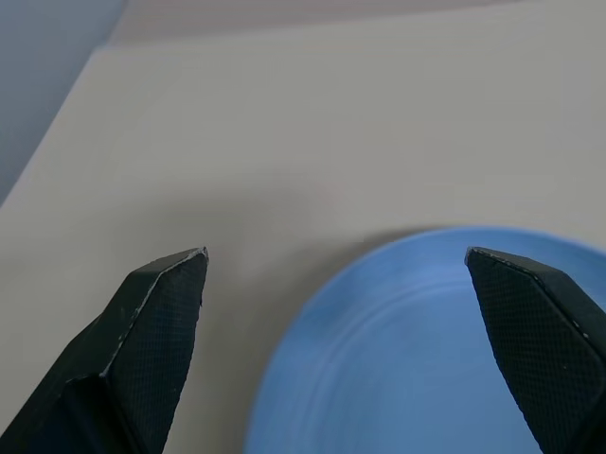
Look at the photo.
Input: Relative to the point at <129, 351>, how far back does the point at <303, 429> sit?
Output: 3 in
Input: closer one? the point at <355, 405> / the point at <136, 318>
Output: The point at <136, 318>
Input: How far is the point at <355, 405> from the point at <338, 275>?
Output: 2 in
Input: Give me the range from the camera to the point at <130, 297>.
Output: 3 in
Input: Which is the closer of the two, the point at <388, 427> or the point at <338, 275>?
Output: The point at <388, 427>
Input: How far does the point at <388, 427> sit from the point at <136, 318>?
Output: 5 in
